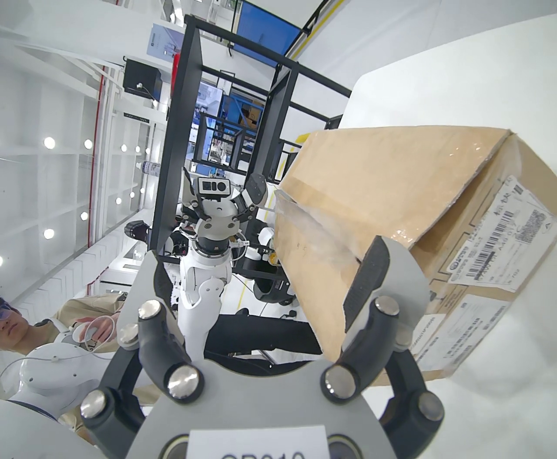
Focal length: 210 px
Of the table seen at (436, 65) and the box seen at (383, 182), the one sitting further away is the table.
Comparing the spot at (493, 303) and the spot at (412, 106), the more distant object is the spot at (412, 106).
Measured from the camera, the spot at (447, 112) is 30.7 cm away.
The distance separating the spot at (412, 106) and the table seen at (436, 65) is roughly 7.3 cm.
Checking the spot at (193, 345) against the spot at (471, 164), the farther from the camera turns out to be the spot at (193, 345).
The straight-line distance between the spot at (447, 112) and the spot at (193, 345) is 65.2 cm.
